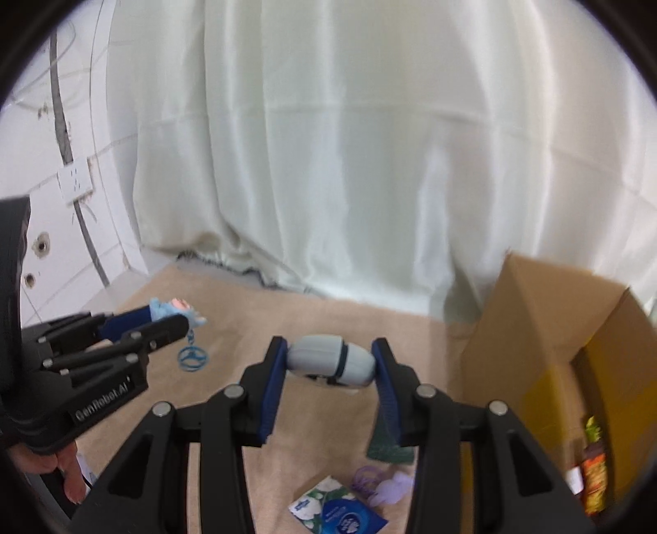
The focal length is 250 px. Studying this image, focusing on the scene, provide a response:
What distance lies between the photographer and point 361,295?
416 millimetres

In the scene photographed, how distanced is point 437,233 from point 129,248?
2.137 feet

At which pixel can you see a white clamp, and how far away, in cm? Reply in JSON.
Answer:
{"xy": [330, 360], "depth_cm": 9.7}

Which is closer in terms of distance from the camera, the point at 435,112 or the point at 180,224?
the point at 435,112

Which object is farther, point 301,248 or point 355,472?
point 301,248

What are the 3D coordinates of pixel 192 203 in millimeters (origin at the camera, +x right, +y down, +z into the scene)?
(-227, -125, 359)

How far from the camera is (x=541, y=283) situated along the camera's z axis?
202mm

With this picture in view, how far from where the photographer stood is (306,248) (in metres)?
0.397

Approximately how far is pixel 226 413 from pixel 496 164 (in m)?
0.306

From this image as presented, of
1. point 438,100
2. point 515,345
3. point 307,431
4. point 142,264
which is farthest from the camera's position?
point 142,264

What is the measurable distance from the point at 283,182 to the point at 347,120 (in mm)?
121

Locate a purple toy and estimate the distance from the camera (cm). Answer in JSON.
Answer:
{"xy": [389, 490], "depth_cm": 16.1}

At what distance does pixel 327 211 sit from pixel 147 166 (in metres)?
0.316

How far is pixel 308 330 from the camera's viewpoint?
0.357m

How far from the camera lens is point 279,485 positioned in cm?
18.1

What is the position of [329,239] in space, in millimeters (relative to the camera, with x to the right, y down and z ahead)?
(0, -60, 386)

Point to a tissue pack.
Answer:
(338, 512)

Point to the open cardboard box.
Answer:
(546, 325)

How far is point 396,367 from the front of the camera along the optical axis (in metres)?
0.094

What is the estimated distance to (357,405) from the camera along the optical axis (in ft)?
0.850

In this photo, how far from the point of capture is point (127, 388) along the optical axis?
7.2 centimetres

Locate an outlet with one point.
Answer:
(76, 178)
